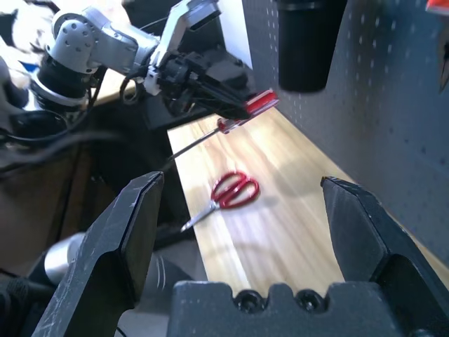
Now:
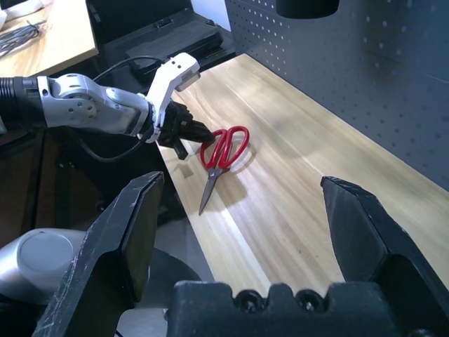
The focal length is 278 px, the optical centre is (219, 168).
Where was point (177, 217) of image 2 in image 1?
[188, 239]
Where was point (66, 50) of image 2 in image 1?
[112, 85]
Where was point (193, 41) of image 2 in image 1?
[220, 80]
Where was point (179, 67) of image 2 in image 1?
moved
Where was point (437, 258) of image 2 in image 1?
hidden
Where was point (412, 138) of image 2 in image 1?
[390, 192]
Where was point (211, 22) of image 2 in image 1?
[240, 62]
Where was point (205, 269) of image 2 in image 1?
hidden
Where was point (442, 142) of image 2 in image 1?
[411, 199]
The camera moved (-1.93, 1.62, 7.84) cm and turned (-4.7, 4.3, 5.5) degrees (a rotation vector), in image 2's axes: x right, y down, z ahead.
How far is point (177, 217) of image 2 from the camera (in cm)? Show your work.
Same point in image 1: (188, 239)
Lens distortion: small
Corrected for the turn = (188, 239) rotated by (4.7, -4.3, -5.5) degrees = (173, 219)
Disparity in x = 173 - 177 = -4 px, too small to triangulate
Depth by eye ≈ 111.7 cm
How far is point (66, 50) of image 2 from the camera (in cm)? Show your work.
Same point in image 1: (112, 85)
Lens distortion: small
Corrected for the turn = (112, 85) rotated by (4.7, -4.3, -5.5) degrees = (75, 69)
Disparity in y = 69 - 50 = 19 px
Pixels from centre = 69 - 168 = -99 px
Depth = (focal length * move down - pixels from centre * move ahead) / disparity = (278 * 1.62 - (-99) * 7.84) / 19 = (450.36 - (-776.16)) / 19 = 1226.52 / 19 = 64.6 cm
